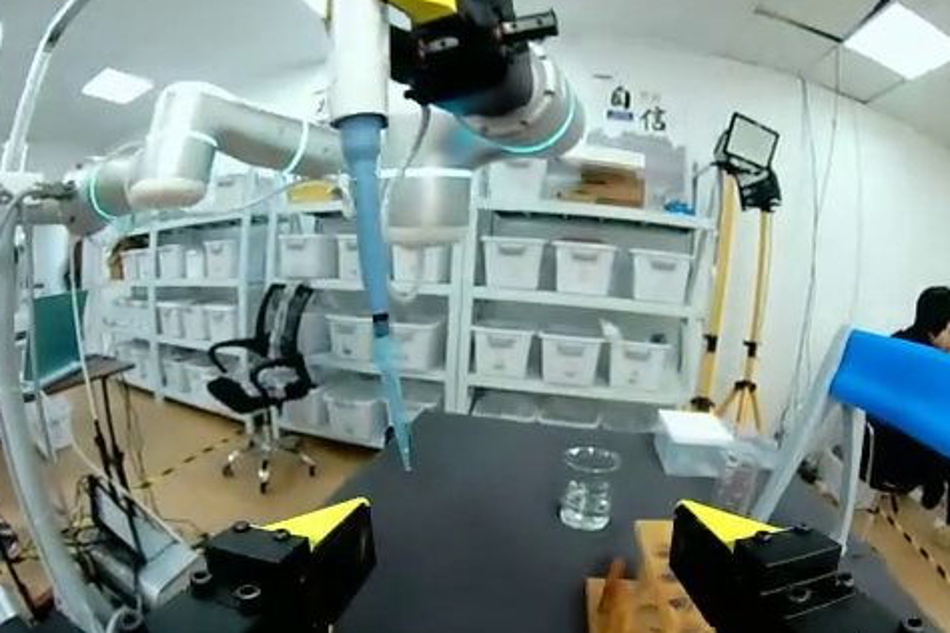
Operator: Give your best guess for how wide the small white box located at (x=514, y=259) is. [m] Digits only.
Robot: 0.25
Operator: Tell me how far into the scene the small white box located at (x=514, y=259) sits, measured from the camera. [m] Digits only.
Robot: 1.90
